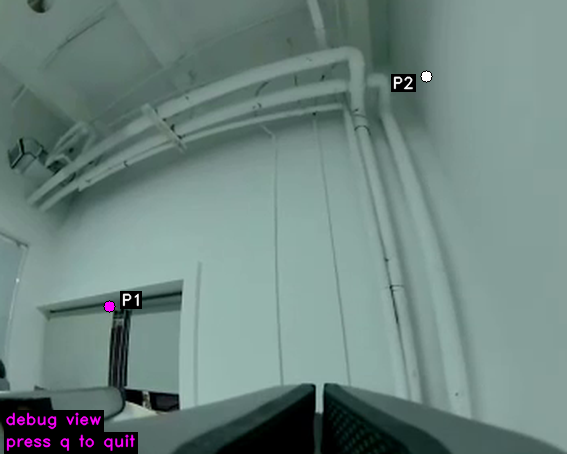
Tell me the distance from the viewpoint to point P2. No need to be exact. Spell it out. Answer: One hundred nineteen centimetres.
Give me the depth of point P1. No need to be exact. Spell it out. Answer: One hundred seventy-two centimetres.
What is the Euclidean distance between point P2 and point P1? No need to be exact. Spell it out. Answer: Two hundred seventy-one centimetres.
